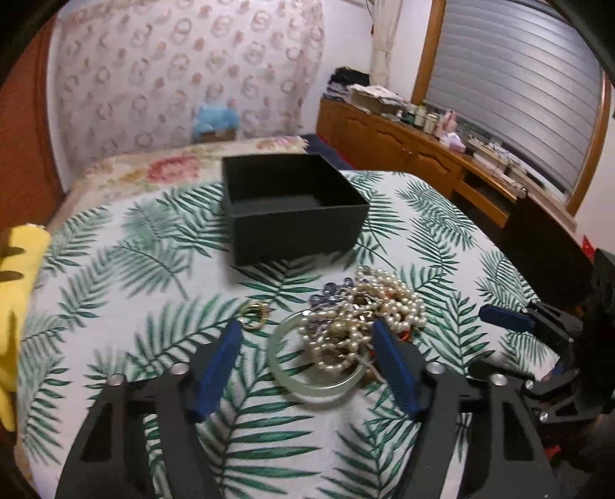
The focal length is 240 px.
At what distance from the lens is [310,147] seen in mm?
1270

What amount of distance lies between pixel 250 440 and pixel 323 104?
2402 mm

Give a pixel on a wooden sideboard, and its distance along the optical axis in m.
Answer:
[403, 141], 1.320 m

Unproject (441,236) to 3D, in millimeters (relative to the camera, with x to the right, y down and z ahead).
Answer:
(197, -36, 308)

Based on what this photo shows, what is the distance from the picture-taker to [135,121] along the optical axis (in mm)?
1249

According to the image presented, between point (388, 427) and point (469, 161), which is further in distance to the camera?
point (469, 161)

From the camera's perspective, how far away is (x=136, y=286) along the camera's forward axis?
17.5 cm

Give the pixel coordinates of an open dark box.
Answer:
(292, 207)

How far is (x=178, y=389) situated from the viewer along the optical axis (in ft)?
0.199

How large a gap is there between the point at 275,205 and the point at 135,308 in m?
0.199

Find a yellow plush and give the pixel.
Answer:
(15, 307)

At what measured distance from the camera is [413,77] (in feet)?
4.520

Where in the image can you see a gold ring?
[256,313]

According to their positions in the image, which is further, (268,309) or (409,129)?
(409,129)

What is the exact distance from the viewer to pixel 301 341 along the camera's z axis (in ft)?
0.563

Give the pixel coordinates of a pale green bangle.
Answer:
[308, 380]

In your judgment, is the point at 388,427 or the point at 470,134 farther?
the point at 470,134

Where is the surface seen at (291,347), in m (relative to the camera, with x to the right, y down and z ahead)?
(-0.012, 0.064, 0.167)

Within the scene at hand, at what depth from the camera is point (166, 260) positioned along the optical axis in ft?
0.665

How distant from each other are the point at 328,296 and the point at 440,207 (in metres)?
0.338

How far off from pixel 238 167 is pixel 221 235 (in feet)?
0.286

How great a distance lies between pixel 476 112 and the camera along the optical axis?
112.2cm
